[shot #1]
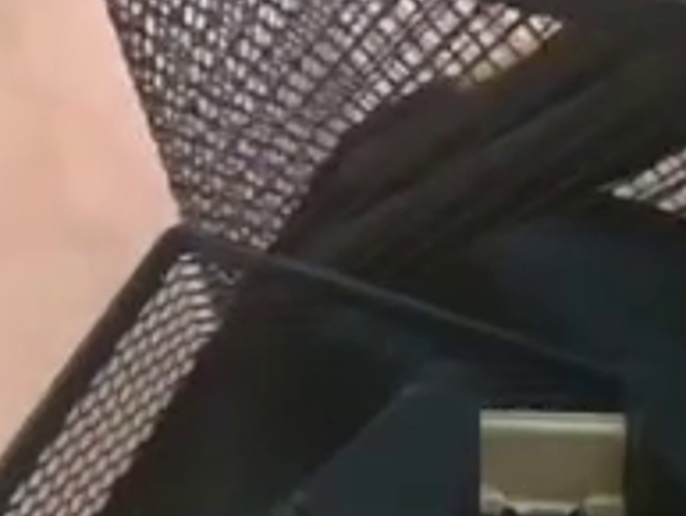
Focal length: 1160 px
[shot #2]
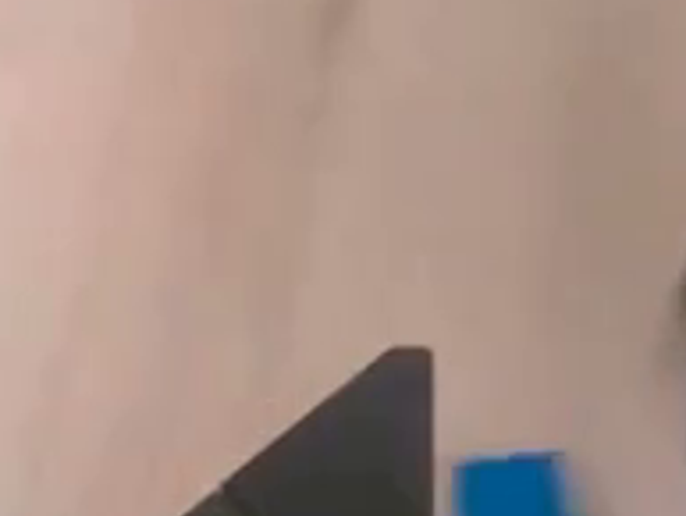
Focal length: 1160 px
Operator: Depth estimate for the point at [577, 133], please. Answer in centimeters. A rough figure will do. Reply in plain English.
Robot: The camera is separated from the point at [577, 133] by 23 cm.
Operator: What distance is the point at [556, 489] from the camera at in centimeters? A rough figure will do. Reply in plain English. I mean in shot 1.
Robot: The point at [556, 489] lies at roughly 11 cm from the camera.
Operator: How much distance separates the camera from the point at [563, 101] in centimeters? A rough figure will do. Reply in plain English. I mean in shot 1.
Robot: The distance between the lens and the point at [563, 101] is 11 cm.
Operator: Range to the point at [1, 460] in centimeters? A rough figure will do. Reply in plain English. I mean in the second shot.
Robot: The camera is separated from the point at [1, 460] by 23 cm.
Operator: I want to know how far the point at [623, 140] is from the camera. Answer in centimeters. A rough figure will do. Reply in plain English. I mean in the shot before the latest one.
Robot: Relative to the camera, the point at [623, 140] sits at a depth of 11 cm.
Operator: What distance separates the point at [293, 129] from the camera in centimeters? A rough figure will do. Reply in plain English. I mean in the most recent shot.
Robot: The point at [293, 129] is at a depth of 24 cm.
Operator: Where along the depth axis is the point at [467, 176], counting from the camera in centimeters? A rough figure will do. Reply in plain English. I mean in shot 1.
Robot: Relative to the camera, the point at [467, 176] sits at a depth of 13 cm.
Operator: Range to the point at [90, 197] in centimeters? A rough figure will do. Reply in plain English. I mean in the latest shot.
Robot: The distance between the lens and the point at [90, 197] is 25 cm.
